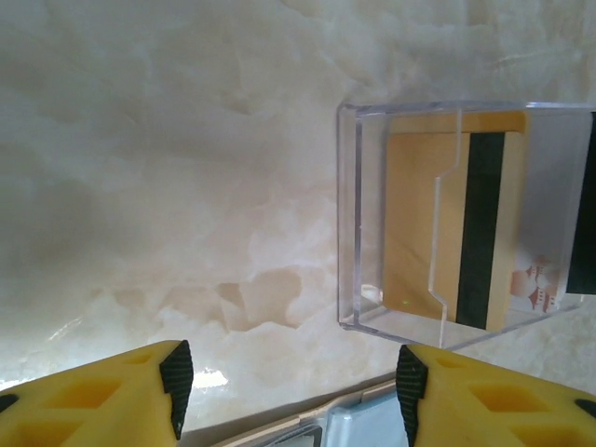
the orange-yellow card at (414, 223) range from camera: 170 mm
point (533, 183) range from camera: 152 mm
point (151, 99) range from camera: 115 mm
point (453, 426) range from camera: 64 mm
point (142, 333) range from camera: 127 mm
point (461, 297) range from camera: 164 mm
